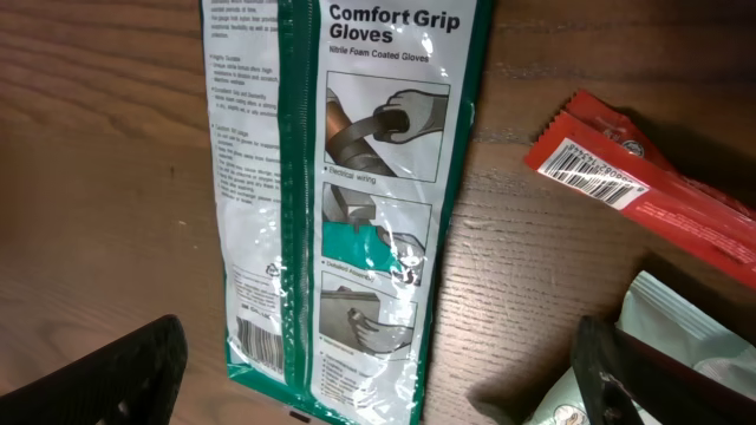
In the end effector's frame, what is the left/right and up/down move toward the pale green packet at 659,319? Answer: 11.0 centimeters to the right, 2.8 centimeters down.
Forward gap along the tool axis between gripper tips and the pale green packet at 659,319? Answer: Around 4.5 centimeters.
